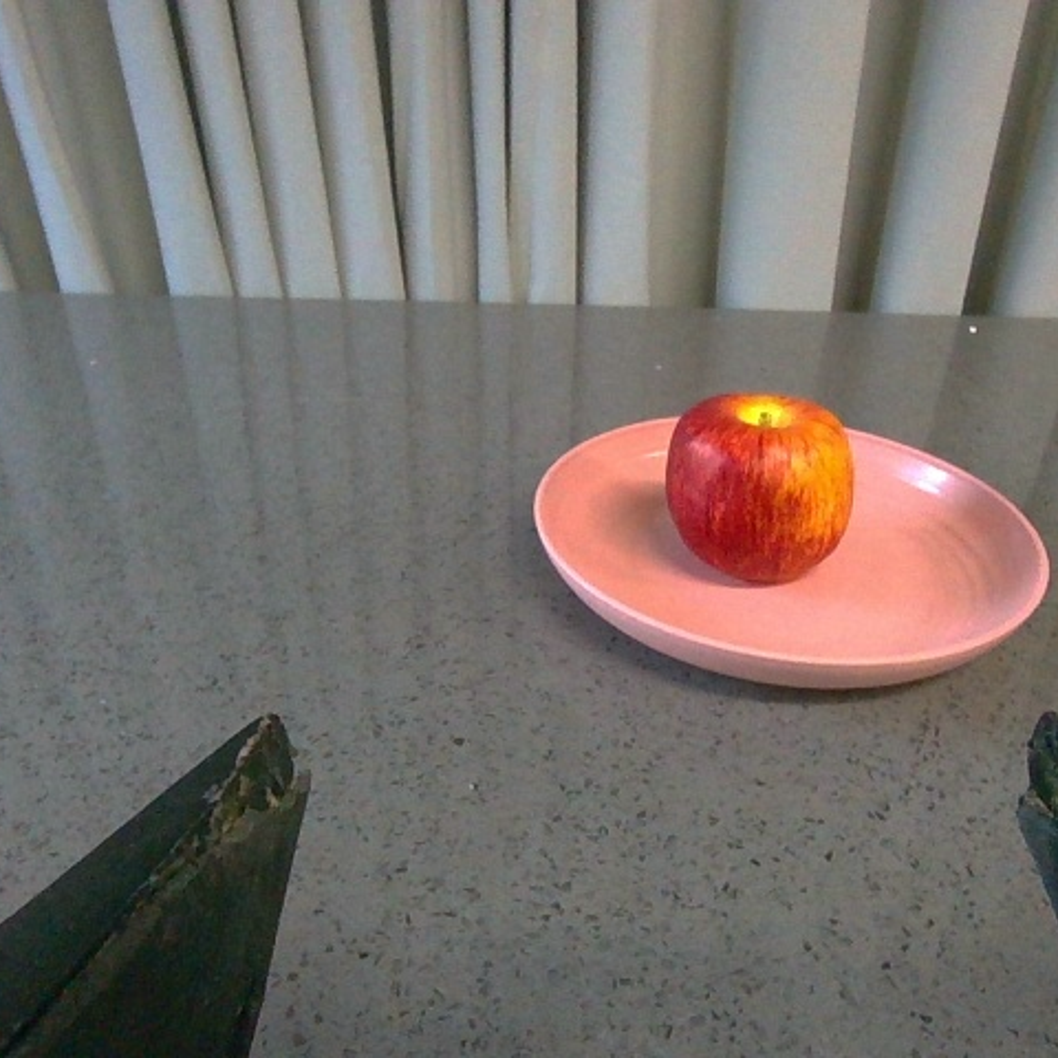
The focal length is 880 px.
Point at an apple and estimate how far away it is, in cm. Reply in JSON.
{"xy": [759, 468], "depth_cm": 30.9}
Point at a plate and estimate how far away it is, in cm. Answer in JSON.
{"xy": [935, 571], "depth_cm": 34.6}
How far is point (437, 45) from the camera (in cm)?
62.0
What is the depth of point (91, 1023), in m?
0.064
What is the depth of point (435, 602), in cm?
33.5
